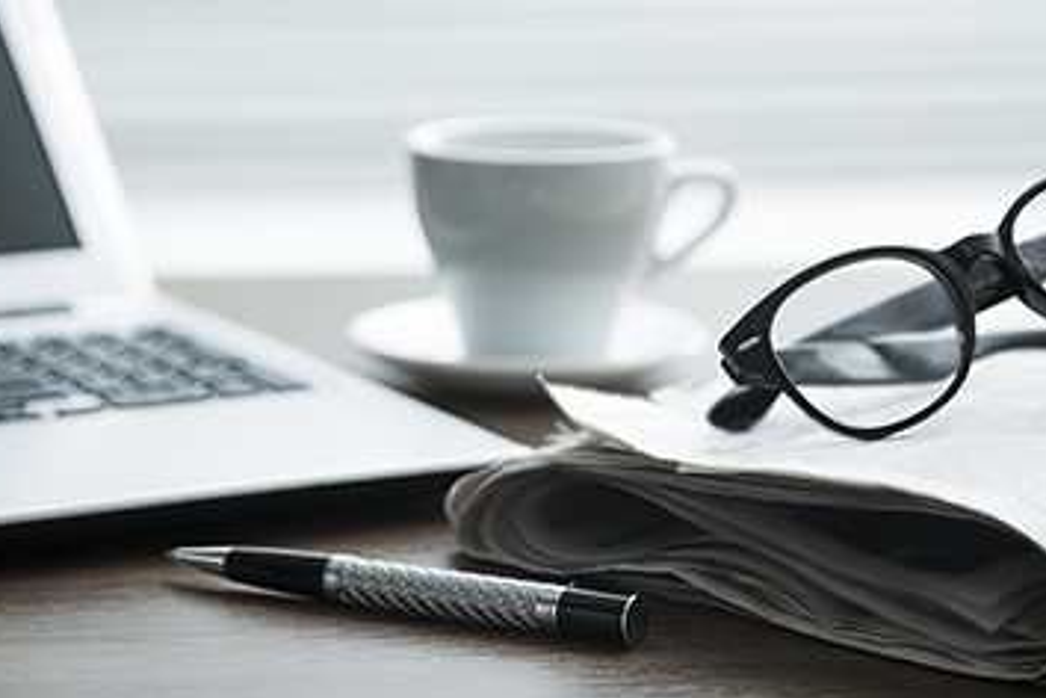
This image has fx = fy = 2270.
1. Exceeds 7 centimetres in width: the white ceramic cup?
Yes
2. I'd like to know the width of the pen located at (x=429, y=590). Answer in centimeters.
Somewhere near 1.1 centimetres.
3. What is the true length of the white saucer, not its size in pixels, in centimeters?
I'd guess 12.9 centimetres.
